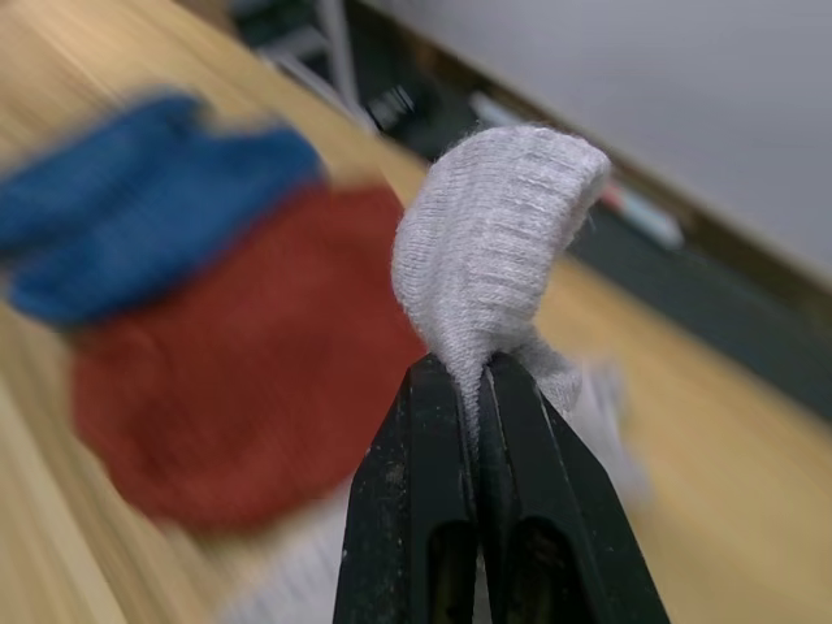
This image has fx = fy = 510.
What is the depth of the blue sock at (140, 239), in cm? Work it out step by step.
Actual size ~ 16.2 cm
Edge pixels: (40, 318), (285, 127)
Apparent size = sqrt((285 - 40)**2 + (318 - 127)**2) = 311 px
Depth = focal length * actual size / apparent size = 510 * 16.2 / 311 = 26.6 cm
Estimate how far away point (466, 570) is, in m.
0.061
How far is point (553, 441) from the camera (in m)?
0.068
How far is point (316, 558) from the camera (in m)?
0.180
